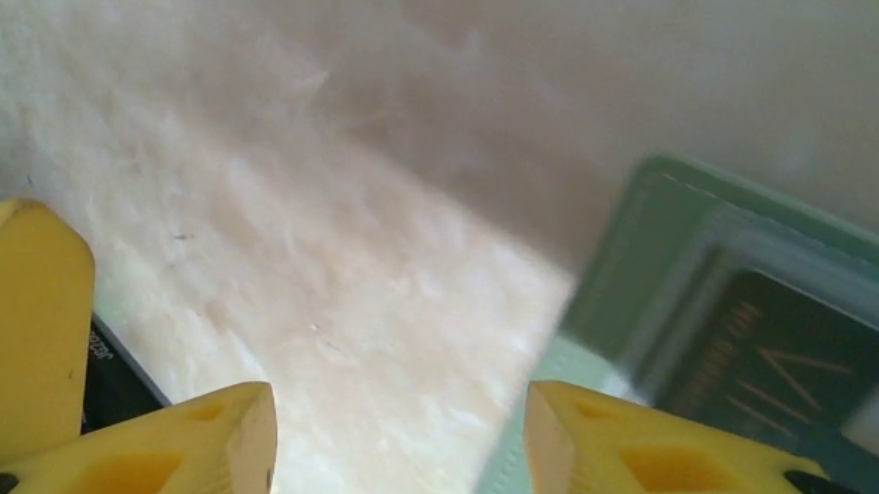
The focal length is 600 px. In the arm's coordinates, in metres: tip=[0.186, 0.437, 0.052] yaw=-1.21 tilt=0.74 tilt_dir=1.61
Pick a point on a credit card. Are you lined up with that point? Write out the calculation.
Credit card: pixel (774, 369)
Spot straight below the gripper: (526, 320)
Offset right in the image ≈ 0.046 m
Offset up in the image ≈ 0.011 m, after correcting for the viewing angle (in raw pixels, the point is below the landing spot)
Image right, in the arm's axes = (cos(yaw), sin(yaw)) = (cos(-1.21), sin(-1.21)) = (0.353, -0.936)
Image up, in the arm's axes = (-sin(yaw), cos(yaw)) = (0.936, 0.353)
Move = offset right * image right + offset up * image up = 0.046 * (0.353, -0.936) + 0.011 * (0.936, 0.353) = (0.027, -0.039) m
New position = tip + move = (0.186, 0.437) + (0.027, -0.039) = (0.213, 0.398) m
Distance to move = sqrt(0.027^2 + (-0.039)^2) = 0.047 m
Lined up (within 0.02 m)? 0.047 >= 0.02, so no
